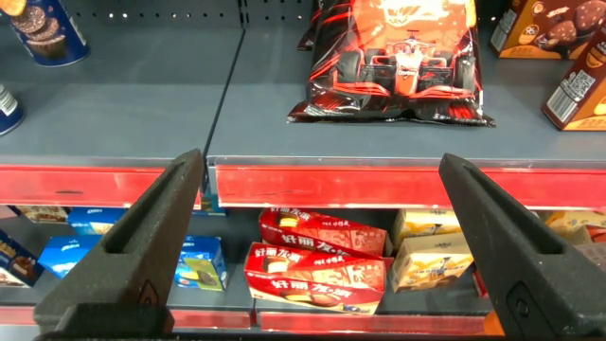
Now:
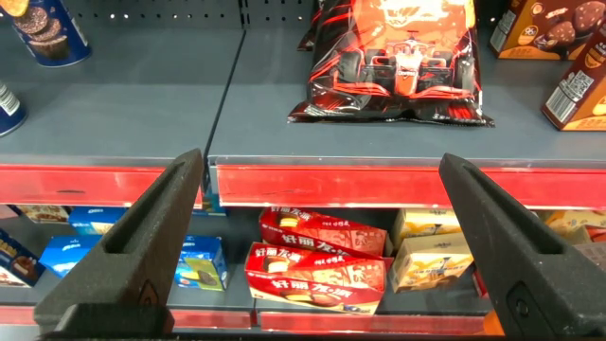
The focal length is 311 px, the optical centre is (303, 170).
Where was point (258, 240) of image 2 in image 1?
[257, 240]
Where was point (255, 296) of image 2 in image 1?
[254, 296]
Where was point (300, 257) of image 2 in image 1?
[300, 257]
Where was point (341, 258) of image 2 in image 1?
[341, 258]
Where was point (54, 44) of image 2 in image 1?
[52, 43]
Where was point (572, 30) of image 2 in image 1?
[573, 29]
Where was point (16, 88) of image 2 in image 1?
[14, 88]
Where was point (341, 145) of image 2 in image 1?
[341, 145]
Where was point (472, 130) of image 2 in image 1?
[473, 130]
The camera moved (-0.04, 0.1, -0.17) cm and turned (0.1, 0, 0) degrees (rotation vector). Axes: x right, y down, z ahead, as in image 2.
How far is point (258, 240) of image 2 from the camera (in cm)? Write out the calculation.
Same point in image 1: (257, 240)
Lens distortion: small
With the camera's turn undone = (257, 240) rotated by (-0.1, 0, 0) degrees = (257, 241)
Parallax in x = 257 - 258 = -1 px, too small to triangulate
Estimated depth ~ 66.7 cm
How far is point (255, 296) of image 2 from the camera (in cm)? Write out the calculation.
Same point in image 1: (254, 296)
Lens distortion: small
With the camera's turn undone = (254, 296) rotated by (-0.1, 0, 0) degrees = (254, 297)
Parallax in x = 254 - 255 = -1 px, too small to triangulate
Estimated depth ~ 56.7 cm
